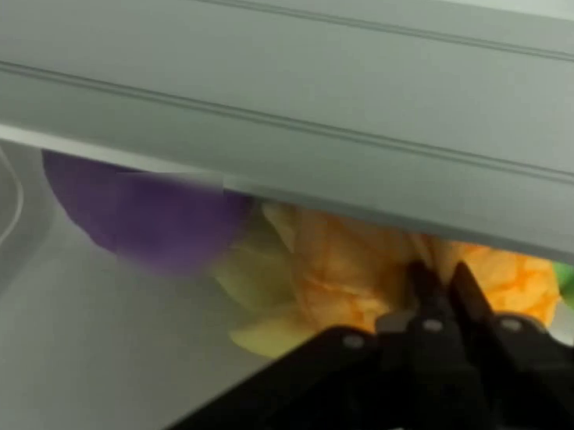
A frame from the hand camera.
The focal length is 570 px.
(1) What's the depth of the orange pineapple plush toy at (335, 275) in this frame?
Solution: 16.7 cm
(2) Am I right that the spot at pixel (384, 34) is closer to the camera than the spot at pixel (82, 143), or not? Answer yes or no.
Solution: no
(3) How far is the spot at pixel (502, 82) away from the orange pineapple plush toy at (335, 275)?
Solution: 7.1 cm
